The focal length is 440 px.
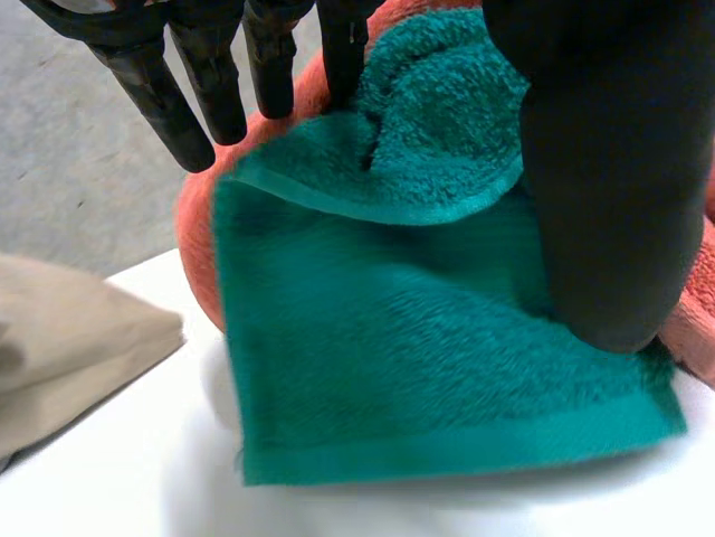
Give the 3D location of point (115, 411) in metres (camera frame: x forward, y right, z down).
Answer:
(0.272, -0.152, 0.087)

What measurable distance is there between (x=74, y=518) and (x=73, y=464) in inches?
1.38

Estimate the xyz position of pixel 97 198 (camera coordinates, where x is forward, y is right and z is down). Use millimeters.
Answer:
(573, -343, -97)

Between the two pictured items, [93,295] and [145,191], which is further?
[145,191]

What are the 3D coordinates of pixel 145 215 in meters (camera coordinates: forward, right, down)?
(0.609, -0.297, -0.079)

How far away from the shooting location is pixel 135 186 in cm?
59.4

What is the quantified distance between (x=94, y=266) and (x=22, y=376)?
1.262ft

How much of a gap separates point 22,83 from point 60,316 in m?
0.398

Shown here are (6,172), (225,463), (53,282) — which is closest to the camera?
(225,463)

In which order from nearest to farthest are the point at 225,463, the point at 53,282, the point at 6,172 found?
the point at 225,463
the point at 53,282
the point at 6,172

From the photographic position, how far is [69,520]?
0.700 ft

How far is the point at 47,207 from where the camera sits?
21.48 inches

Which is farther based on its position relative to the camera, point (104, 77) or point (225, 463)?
point (104, 77)

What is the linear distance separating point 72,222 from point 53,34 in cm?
22.2

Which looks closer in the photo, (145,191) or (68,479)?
(68,479)

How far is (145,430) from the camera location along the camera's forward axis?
255mm

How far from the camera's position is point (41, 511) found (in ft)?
0.718

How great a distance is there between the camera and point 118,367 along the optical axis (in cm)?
28.5

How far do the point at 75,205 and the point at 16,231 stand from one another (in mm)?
71

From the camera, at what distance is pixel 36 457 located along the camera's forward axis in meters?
0.246

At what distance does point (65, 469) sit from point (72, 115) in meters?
0.467

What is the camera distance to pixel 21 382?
0.248 meters

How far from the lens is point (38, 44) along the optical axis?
50.6cm
